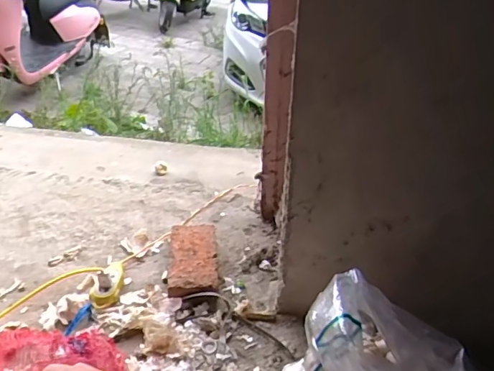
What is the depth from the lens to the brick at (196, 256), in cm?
113.5
